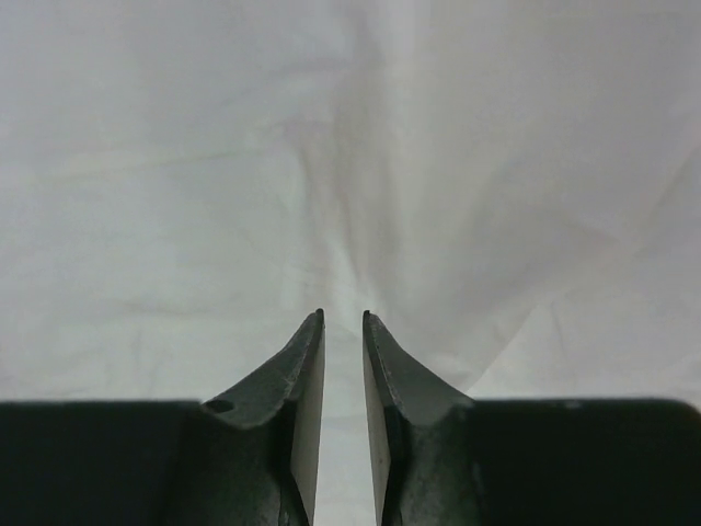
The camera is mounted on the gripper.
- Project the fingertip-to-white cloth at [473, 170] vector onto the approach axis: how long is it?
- 7.6 cm.
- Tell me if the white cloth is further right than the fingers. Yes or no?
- Yes.
